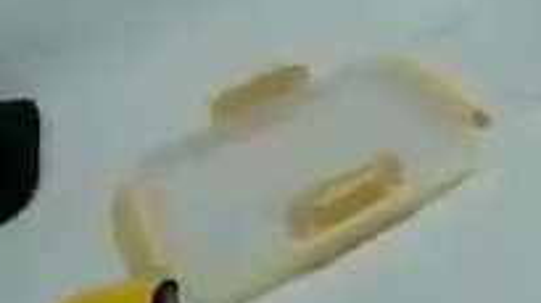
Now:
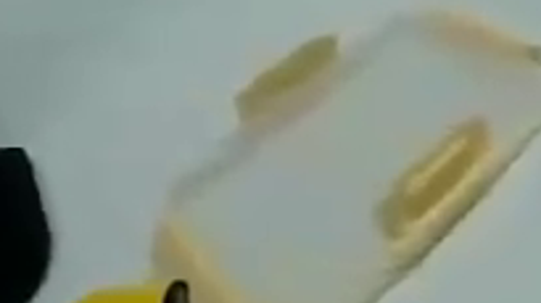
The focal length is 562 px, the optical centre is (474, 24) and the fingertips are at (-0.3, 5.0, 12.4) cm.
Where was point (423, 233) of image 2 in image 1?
[328, 242]
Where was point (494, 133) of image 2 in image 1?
[408, 172]
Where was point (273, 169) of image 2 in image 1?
[225, 165]
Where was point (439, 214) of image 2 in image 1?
[347, 230]
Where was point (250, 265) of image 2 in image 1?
[182, 234]
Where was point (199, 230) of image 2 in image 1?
[151, 197]
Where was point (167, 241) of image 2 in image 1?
[125, 200]
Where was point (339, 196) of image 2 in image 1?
[263, 195]
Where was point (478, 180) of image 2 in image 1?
[390, 210]
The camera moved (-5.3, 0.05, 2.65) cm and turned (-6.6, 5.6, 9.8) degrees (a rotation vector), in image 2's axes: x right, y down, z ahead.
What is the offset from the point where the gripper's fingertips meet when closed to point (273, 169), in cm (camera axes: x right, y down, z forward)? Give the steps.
In image 1: (225, 165)
Lens distortion: too large to triangulate
Estimated depth ≈ 24.1 cm
Right of the camera ≈ -9.3 cm
Down from the camera ≈ 6.7 cm
From the fingertips = (right, down, depth) − fingertips = (-9.3, 6.7, 24.1) − (-0.3, 5.0, 12.4) = (-9.0, 1.7, 11.7) cm
Between the fingers? no
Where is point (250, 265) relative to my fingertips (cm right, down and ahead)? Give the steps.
In image 1: (182, 234)
Lens distortion: too large to triangulate
Estimated depth ≈ 20.0 cm
Right of the camera ≈ -9.1 cm
Down from the camera ≈ 9.8 cm
From the fingertips = (right, down, depth) − fingertips = (-9.1, 9.8, 20.0) − (-0.3, 5.0, 12.4) = (-8.8, 4.8, 7.6) cm
Between the fingers? no
